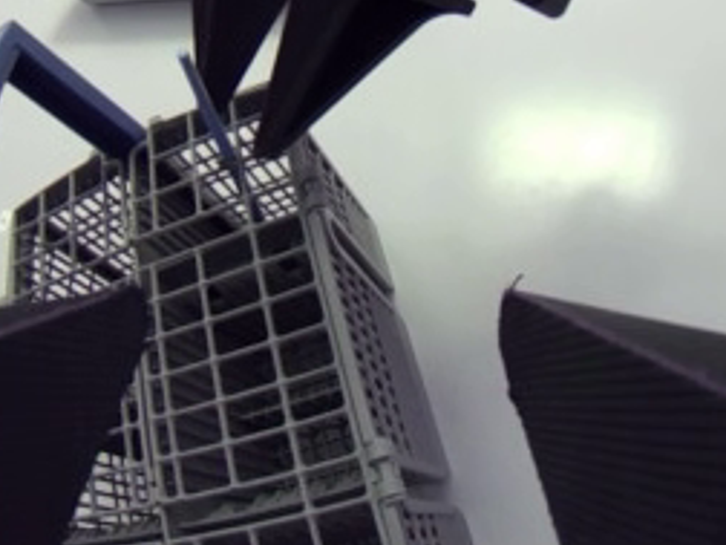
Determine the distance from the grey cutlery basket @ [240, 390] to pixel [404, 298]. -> 5.2 inches
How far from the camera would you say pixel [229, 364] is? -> 8.5 inches
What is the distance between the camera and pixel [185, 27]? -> 19.0 inches
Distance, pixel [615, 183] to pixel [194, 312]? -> 8.4 inches
